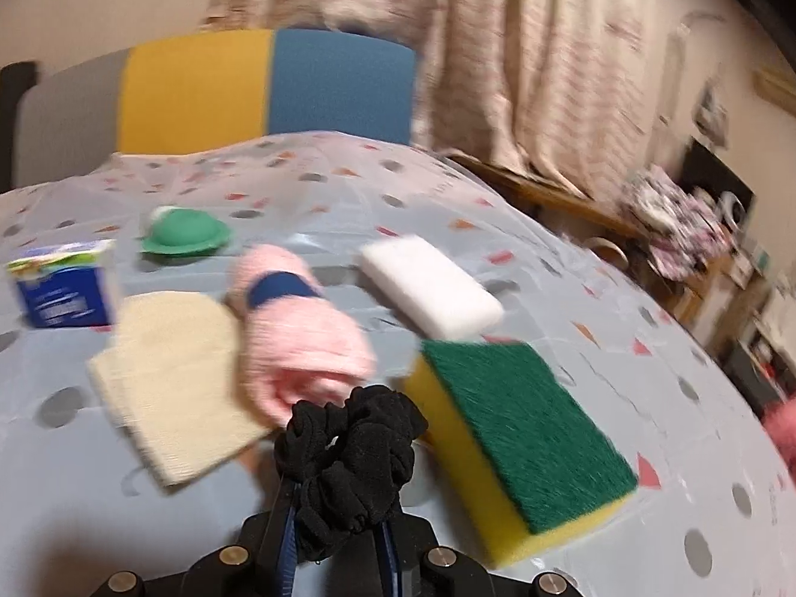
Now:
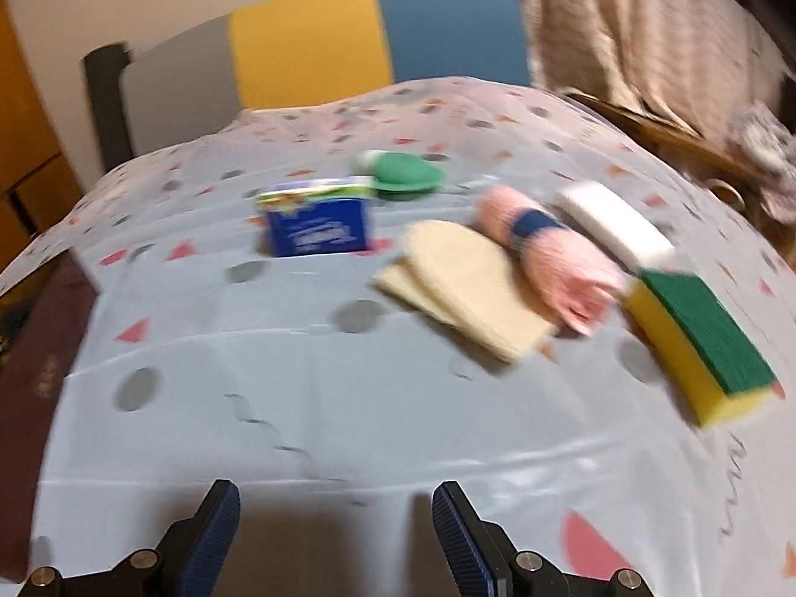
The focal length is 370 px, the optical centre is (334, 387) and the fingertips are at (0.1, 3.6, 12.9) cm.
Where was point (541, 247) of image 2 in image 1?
[257, 325]
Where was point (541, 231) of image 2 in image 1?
[269, 303]
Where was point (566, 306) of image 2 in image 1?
[281, 403]
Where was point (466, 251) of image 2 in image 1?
[187, 330]
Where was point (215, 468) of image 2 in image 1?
out of view
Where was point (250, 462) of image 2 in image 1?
out of view
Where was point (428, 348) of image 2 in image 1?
[109, 453]
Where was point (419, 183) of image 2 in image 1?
[196, 244]
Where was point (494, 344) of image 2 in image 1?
[154, 459]
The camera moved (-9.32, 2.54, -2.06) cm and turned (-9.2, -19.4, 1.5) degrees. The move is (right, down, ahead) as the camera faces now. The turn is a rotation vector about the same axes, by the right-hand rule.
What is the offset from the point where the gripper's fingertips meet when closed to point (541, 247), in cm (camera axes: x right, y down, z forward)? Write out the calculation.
Match in image 1: (257, 325)
Lens distortion: too large to triangulate
Estimated depth ≈ 16.5 cm
Right of the camera ≈ 11.1 cm
Down from the camera ≈ -7.5 cm
From the fingertips = (right, down, depth) − fingertips = (11.1, -7.5, 16.5) − (0.1, 3.6, 12.9) = (11.0, -11.1, 3.6) cm
Would the fingertips close on that exact spot? no
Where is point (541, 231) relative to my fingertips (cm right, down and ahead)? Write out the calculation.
Match in image 1: (269, 303)
Lens distortion: too large to triangulate
Estimated depth ≈ 16.9 cm
Right of the camera ≈ 11.5 cm
Down from the camera ≈ -8.7 cm
From the fingertips = (right, down, depth) − fingertips = (11.5, -8.7, 16.9) − (0.1, 3.6, 12.9) = (11.4, -12.3, 4.0) cm
Would the fingertips close on that exact spot? no
